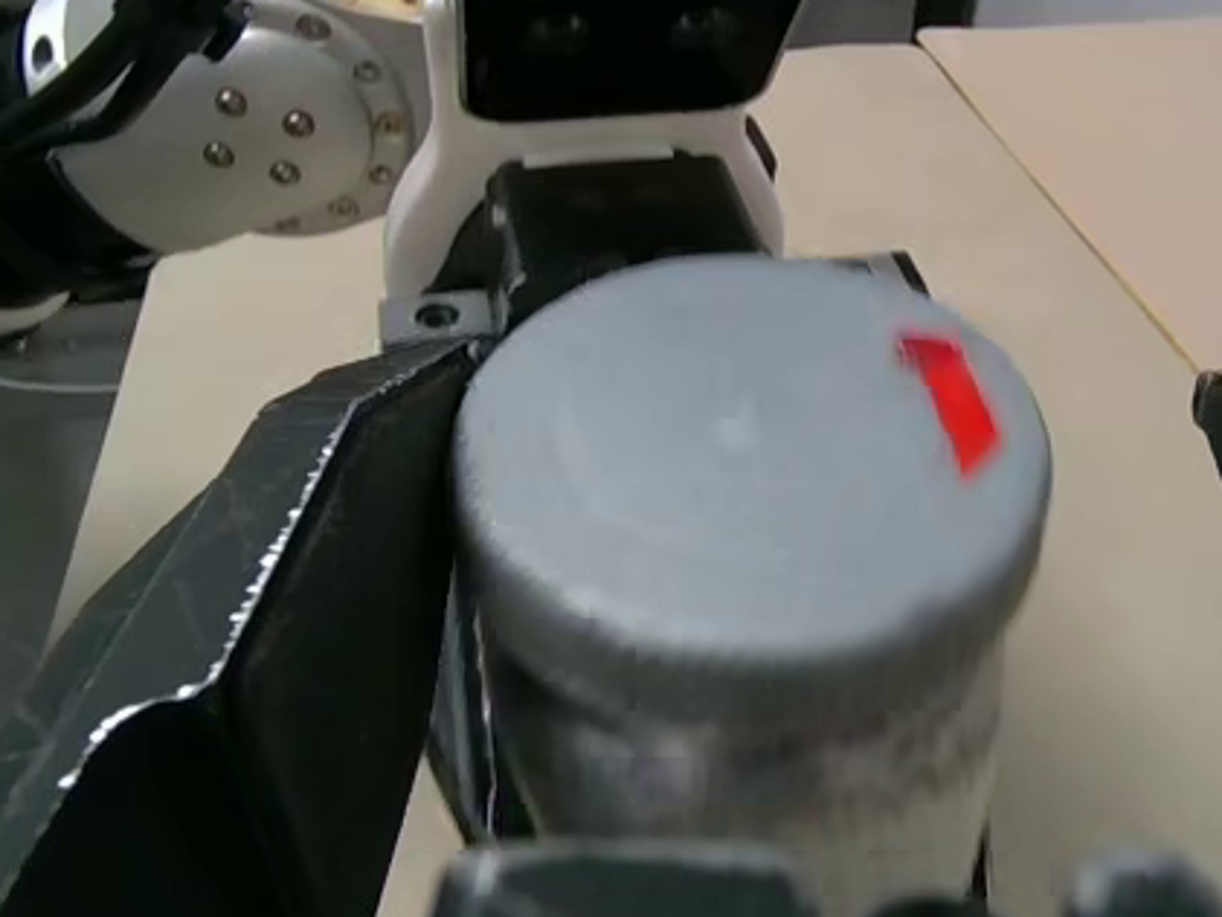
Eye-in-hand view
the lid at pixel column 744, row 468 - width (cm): 4.4
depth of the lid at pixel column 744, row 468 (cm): 8.5
